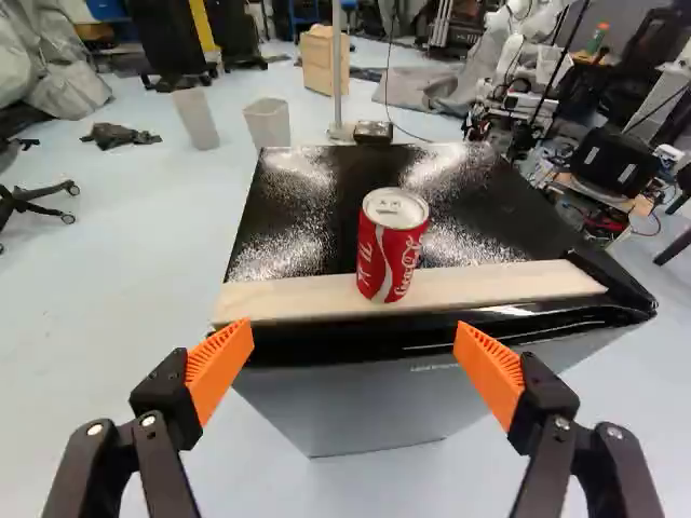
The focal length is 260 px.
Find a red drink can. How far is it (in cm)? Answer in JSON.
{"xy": [394, 215], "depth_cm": 21.1}
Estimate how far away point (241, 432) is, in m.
0.860
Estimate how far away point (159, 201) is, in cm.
171.8
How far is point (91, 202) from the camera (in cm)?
169.4
